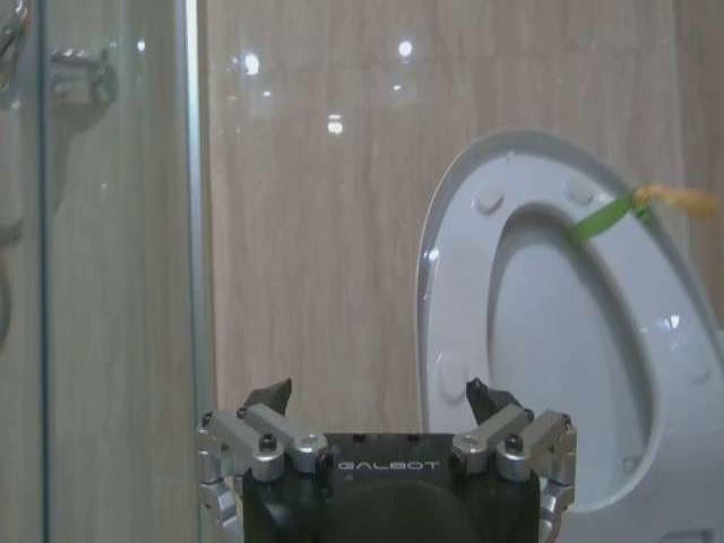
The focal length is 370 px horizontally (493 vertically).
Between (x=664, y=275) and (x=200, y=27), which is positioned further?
(x=200, y=27)

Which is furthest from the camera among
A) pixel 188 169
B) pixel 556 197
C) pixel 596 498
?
pixel 188 169

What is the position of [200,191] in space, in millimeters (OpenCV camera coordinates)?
(-361, -143, 823)

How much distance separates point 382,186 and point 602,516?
603 millimetres

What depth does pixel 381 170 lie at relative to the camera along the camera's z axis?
2.789 ft

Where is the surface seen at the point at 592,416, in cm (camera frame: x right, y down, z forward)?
(32.7, 14.9, 51.9)

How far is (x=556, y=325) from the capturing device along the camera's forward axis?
0.55 m

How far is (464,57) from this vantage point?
2.815 feet

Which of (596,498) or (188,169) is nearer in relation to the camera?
(596,498)

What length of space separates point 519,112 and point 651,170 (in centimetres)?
32.1

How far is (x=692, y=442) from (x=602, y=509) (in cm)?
12.6

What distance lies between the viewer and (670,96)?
2.781 ft

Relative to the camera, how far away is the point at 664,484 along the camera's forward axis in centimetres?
45.5

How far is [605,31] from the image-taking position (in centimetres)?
85.4

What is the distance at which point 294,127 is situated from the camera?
2.845 feet

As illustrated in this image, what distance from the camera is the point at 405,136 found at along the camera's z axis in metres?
0.85

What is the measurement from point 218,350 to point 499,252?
621mm

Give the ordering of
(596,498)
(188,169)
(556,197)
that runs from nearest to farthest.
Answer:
(596,498)
(556,197)
(188,169)

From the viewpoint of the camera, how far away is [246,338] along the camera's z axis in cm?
83.6

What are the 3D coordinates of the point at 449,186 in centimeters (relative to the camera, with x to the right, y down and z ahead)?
(13.5, -10.6, 57.1)

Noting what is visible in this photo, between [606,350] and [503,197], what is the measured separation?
220 millimetres

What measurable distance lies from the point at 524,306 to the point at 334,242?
0.43 metres

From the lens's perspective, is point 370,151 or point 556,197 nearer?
point 556,197
